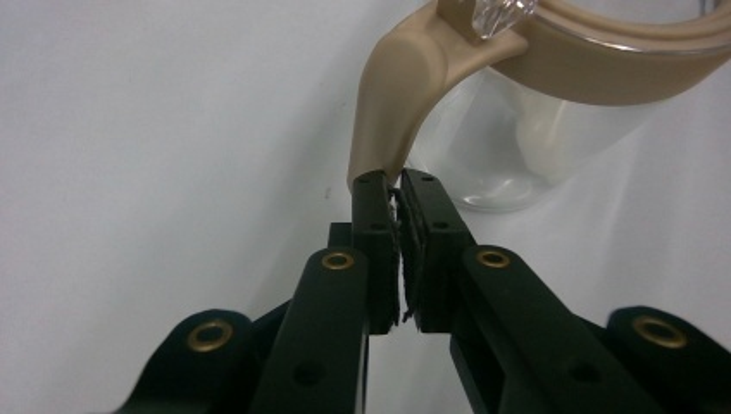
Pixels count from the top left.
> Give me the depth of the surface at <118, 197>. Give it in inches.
6.0
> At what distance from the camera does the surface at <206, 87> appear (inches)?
6.8
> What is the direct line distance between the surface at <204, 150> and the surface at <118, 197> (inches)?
1.5
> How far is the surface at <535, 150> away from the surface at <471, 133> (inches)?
1.2
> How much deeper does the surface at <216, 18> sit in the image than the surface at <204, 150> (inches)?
1.0
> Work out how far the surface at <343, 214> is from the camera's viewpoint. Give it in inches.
6.1
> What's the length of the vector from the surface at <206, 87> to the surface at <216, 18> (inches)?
1.7
